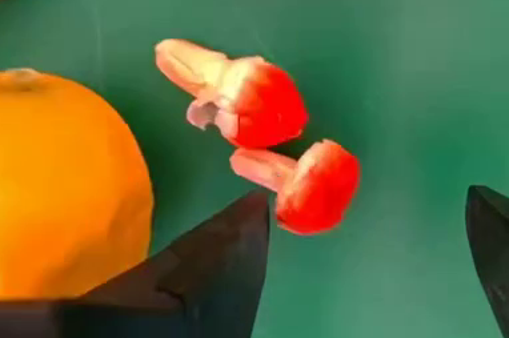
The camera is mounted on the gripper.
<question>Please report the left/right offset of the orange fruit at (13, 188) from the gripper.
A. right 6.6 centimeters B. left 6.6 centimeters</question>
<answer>B</answer>
